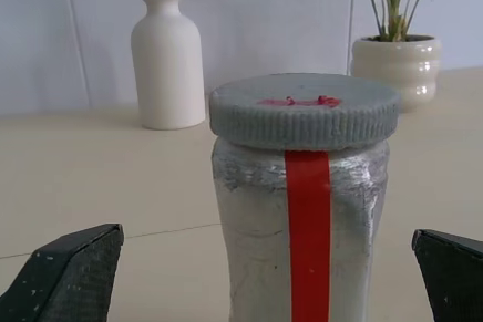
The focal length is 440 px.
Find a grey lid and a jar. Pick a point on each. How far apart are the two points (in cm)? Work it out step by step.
Grey lid: pixel (247, 113), depth ≈ 9.7 cm
Jar: pixel (301, 152), depth ≈ 9.8 cm
Difference across the image ≈ 1.5 cm
Depth difference = 9.8 - 9.7 = 0.1 cm
Total distance = sqrt(difference across the image^2 + depth difference^2) = sqrt(1.5^2 + 0.1^2) = 1.5 cm
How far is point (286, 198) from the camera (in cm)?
9.8
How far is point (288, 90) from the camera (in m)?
0.11
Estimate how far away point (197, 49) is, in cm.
49.6
